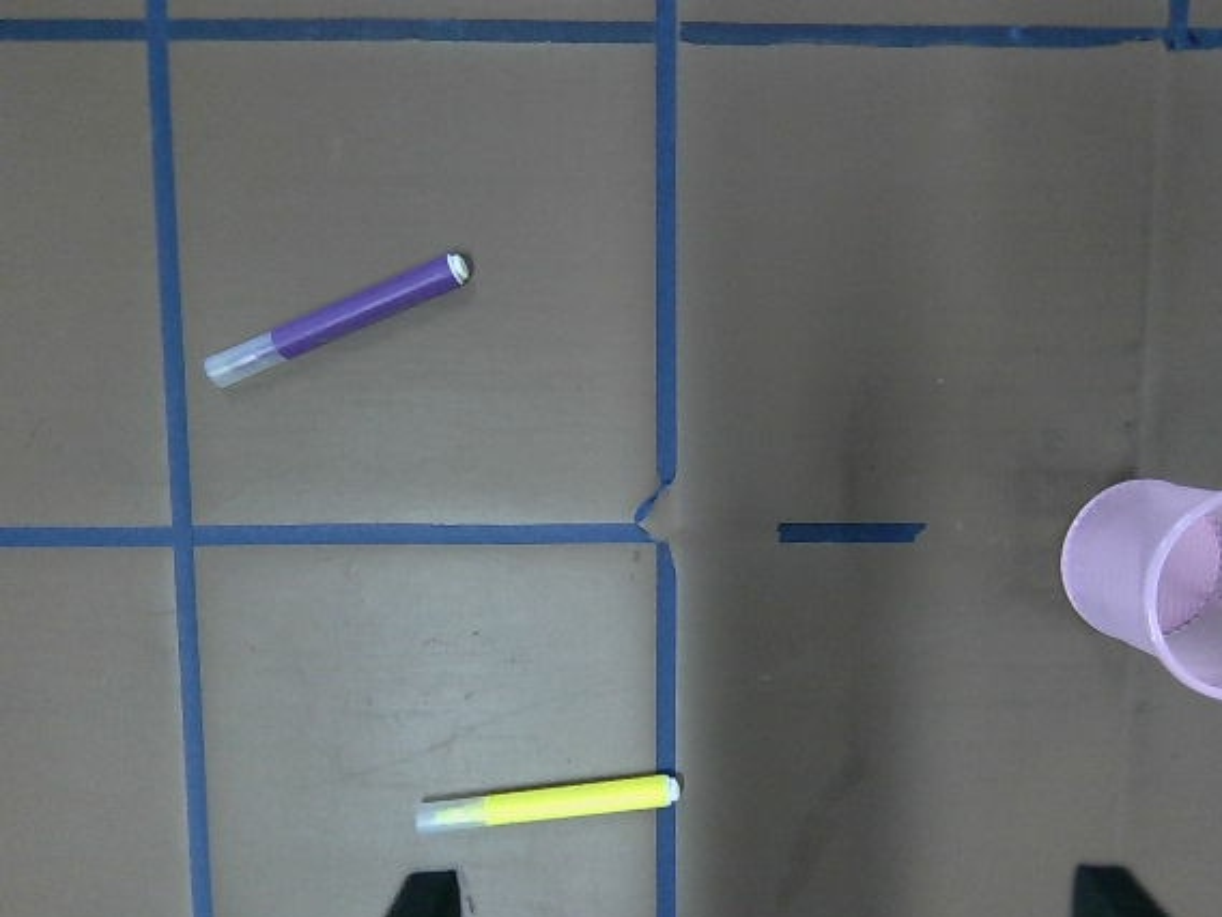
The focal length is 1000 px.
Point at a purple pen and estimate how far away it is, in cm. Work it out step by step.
Location: (336, 323)
Edges: (206, 378), (470, 262)
Size in pixels = √((470 − 206)² + (378 − 262)²) = 288 px
Actual size ≈ 13.9 cm
Distance = focal length × actual size ÷ size in pixels = 1000 × 13.9 ÷ 288 = 48.3 cm
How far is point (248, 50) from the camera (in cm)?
47.0
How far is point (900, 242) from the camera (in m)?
0.48
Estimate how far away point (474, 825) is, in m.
0.50
